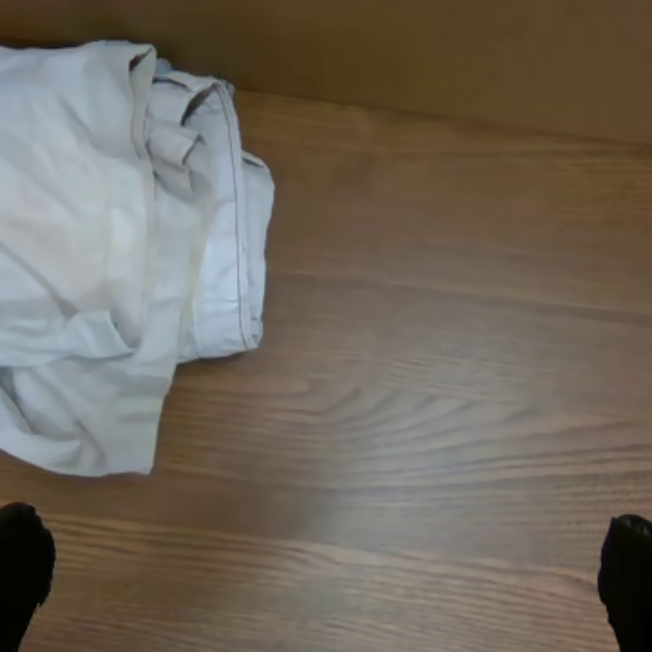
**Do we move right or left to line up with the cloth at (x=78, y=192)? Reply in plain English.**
Measured against the claw, the cloth at (x=78, y=192) lies left.

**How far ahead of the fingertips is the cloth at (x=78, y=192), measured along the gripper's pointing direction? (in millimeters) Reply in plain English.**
The remaining forward travel before the fingers are even with the cloth at (x=78, y=192) is 330mm.

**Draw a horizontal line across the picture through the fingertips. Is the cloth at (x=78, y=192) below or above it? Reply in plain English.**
In the picture, the cloth at (x=78, y=192) is above the fingertips.

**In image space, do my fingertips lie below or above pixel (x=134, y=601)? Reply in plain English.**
In the picture, the fingertips are above pixel (x=134, y=601).

